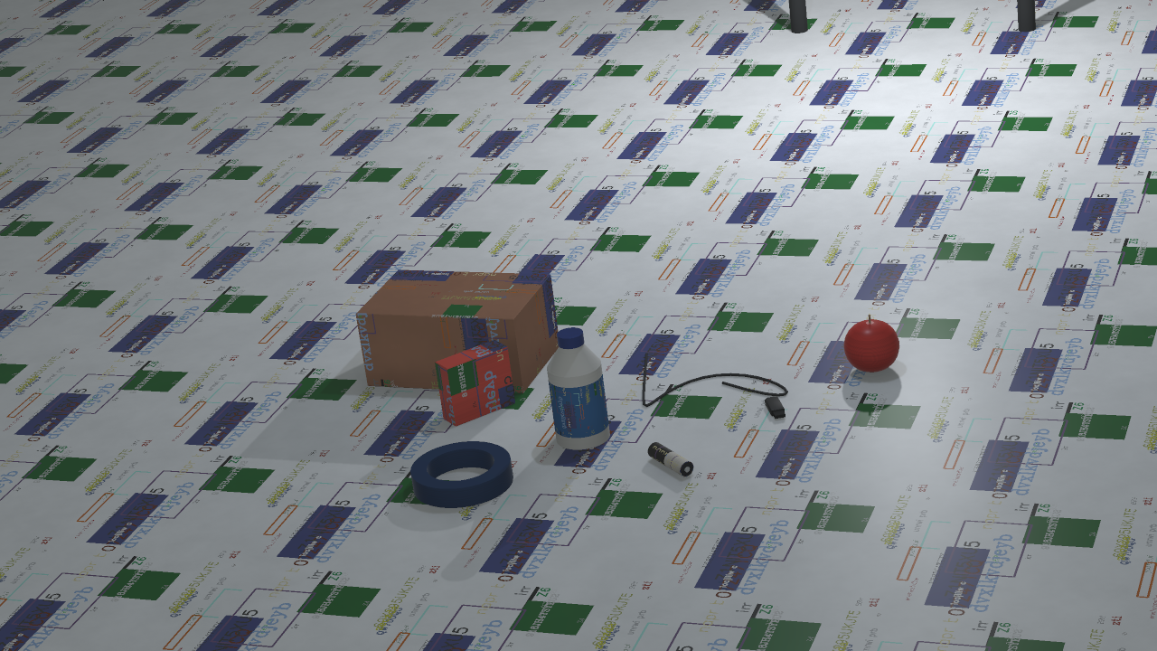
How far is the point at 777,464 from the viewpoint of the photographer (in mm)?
2689

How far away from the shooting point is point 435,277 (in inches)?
119.43

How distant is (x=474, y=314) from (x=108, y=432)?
1.546 feet

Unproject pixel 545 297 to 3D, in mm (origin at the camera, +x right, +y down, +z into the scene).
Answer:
(-40, -34, 2986)

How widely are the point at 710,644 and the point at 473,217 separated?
4.048ft

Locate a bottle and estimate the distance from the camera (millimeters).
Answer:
[577, 393], 2747 millimeters

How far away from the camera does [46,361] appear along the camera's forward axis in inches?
125.34

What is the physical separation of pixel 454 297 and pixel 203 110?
1238 mm

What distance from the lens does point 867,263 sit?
10.384ft

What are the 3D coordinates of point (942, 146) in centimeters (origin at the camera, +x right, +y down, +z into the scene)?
(52.4, -25.9, 352.0)

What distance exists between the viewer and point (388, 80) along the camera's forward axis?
4.101m

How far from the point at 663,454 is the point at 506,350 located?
0.891 ft

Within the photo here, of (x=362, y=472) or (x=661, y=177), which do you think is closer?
(x=362, y=472)

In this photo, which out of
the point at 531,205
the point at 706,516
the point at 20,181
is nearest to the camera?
the point at 706,516

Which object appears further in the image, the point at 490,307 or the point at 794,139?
the point at 794,139

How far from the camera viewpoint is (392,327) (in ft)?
9.677

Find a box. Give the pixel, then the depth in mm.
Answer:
[475,382], 2864 mm

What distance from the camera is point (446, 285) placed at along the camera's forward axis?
3.005 meters

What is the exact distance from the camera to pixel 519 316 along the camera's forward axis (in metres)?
2.906
